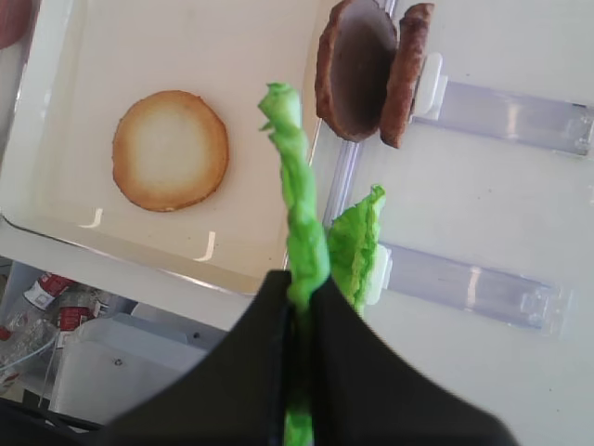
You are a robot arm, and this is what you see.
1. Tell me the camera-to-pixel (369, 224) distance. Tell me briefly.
Looks like 0.269m.
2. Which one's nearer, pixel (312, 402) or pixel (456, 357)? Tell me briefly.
Going with pixel (312, 402).
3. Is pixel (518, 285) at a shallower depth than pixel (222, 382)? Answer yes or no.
no
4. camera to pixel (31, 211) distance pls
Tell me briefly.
Around 0.398m.
